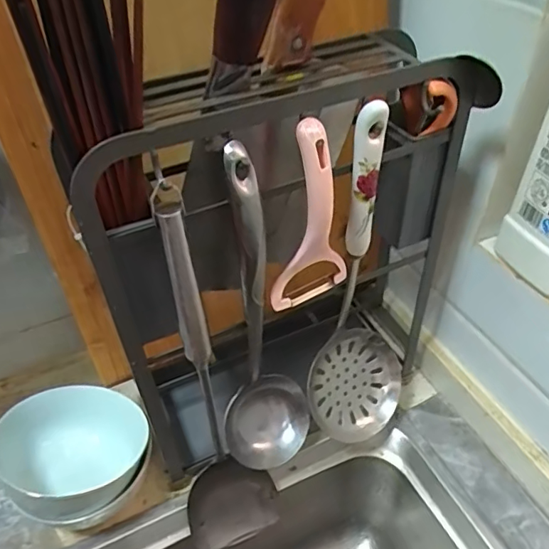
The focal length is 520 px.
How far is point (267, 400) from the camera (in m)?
0.40
